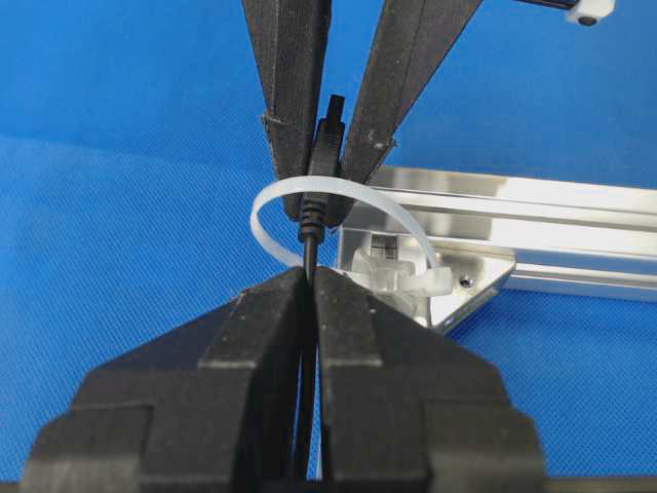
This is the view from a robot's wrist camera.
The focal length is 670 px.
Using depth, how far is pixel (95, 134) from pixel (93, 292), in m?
It's about 0.068 metres.
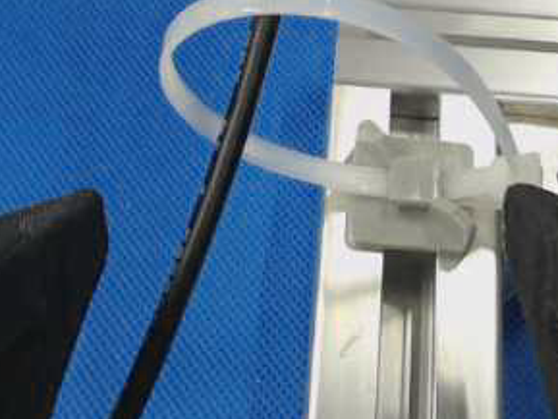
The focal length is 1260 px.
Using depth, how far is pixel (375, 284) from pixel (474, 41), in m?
It's about 0.048 metres.
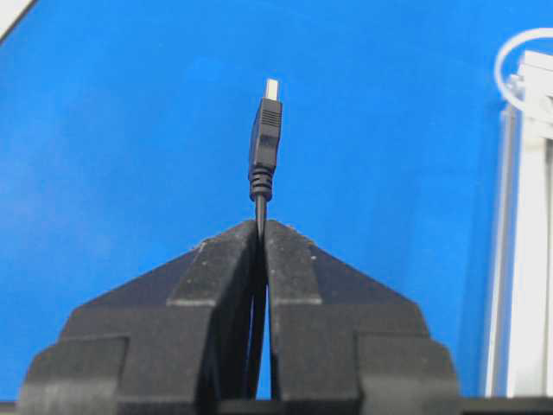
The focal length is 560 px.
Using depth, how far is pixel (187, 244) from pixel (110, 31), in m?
It's about 0.146 metres.
